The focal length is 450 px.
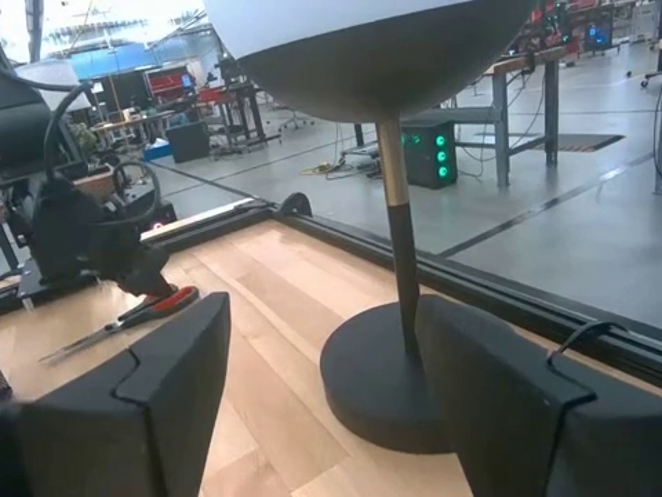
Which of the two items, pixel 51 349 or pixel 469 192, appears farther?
pixel 469 192

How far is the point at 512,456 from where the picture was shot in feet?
0.249

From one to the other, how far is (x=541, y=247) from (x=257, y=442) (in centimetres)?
237.0

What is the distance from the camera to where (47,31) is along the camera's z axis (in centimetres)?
431.1

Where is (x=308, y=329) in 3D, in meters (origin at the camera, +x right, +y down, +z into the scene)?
(-0.025, 0.084, 0.469)

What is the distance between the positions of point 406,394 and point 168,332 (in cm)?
27.5

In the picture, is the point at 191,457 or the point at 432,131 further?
the point at 432,131

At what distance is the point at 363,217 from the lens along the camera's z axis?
2963 mm

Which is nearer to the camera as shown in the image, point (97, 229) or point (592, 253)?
point (97, 229)

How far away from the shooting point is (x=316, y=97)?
250mm

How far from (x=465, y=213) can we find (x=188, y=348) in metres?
3.102

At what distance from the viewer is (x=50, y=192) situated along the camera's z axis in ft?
1.298

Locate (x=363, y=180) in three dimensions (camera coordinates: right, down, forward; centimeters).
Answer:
(26.5, -58.3, 386.4)

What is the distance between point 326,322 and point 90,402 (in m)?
0.424

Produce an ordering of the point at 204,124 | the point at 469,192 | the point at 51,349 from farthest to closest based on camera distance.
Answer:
the point at 204,124, the point at 469,192, the point at 51,349

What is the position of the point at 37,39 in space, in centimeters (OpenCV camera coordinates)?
(-301.9, -216.0, 428.3)

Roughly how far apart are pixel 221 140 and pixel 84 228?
5262mm

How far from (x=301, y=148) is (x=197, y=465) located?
5.298m

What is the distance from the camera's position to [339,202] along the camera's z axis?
3372 mm

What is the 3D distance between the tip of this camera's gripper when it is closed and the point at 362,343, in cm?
28.9

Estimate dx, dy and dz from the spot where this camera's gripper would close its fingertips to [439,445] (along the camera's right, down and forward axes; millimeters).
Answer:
(71, 112, 194)

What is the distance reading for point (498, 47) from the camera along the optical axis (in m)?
0.238

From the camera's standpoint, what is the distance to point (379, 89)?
9.41 inches

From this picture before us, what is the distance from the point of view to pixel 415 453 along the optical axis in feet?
1.001

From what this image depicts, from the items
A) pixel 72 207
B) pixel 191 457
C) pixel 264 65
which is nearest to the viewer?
pixel 191 457

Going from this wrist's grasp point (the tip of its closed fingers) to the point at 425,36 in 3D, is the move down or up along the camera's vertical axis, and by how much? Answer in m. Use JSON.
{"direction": "up", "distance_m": 0.117}

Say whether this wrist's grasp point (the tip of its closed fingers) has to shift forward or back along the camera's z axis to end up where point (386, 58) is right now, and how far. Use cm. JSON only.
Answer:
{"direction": "forward", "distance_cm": 11.1}
